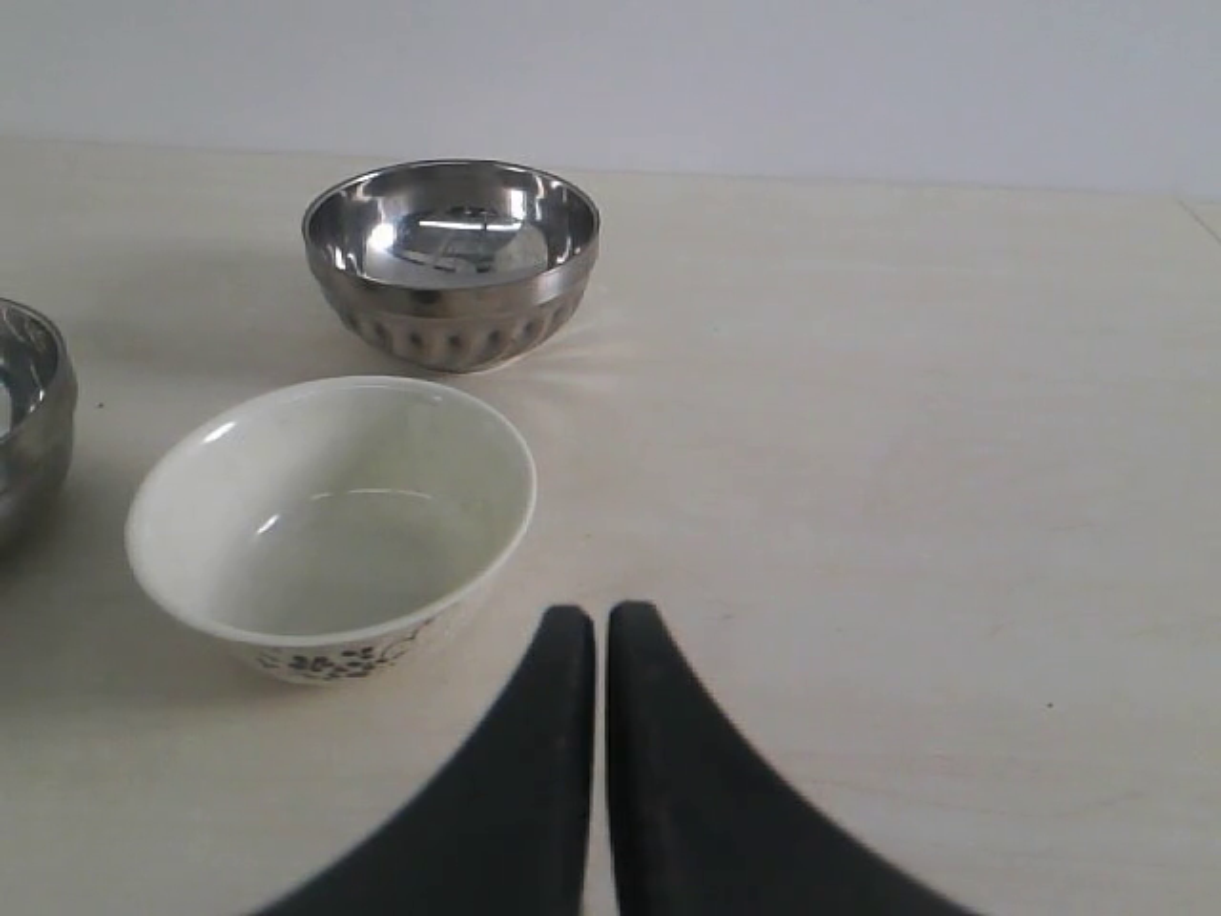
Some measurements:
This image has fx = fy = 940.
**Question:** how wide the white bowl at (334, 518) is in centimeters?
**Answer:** 12.7 cm

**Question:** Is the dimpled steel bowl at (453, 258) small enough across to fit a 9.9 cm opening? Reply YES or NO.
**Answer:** NO

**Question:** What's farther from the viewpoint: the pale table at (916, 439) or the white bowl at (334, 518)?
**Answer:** the pale table

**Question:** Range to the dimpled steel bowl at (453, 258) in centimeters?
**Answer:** 47.7 cm

